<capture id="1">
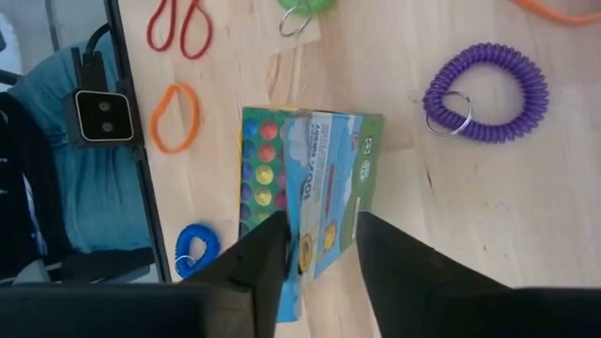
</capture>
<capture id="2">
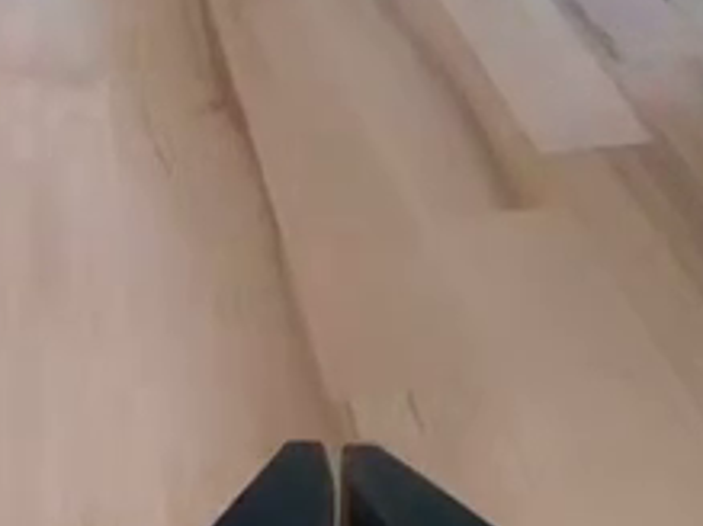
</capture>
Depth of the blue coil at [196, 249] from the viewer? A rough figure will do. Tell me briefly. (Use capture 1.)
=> 273 millimetres, roughly.
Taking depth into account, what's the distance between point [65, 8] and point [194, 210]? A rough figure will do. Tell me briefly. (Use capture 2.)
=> Best guess: 144 millimetres.
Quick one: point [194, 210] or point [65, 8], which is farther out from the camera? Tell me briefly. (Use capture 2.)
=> I'd go with point [65, 8].
